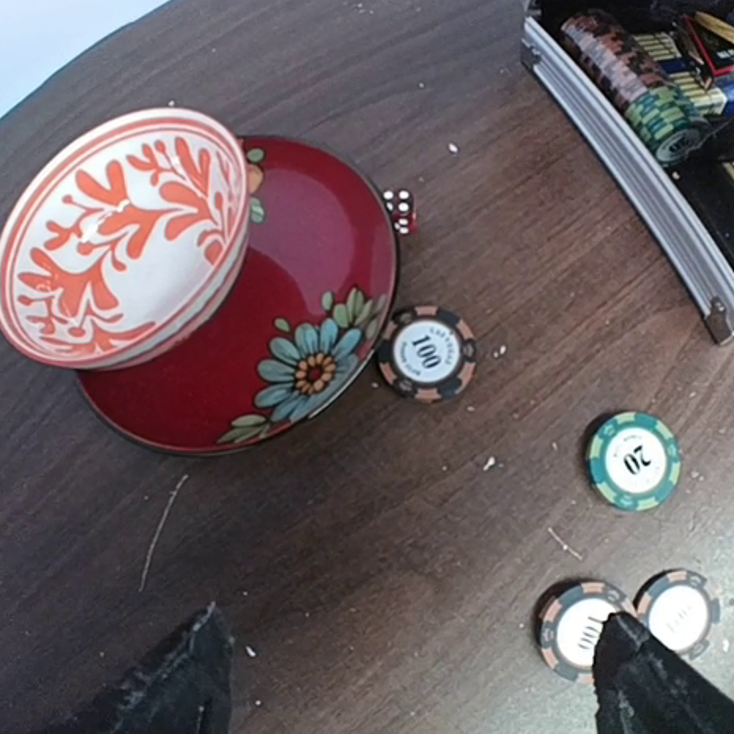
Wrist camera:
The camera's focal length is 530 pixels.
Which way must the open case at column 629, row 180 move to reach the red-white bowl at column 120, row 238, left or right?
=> Left.
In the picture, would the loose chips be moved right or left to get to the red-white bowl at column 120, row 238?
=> Left.
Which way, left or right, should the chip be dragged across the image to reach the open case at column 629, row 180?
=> Right.
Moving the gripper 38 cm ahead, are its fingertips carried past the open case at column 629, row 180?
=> Yes.
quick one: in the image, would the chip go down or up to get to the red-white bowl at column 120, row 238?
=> Up.
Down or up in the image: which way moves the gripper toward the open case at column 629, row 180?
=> Up.
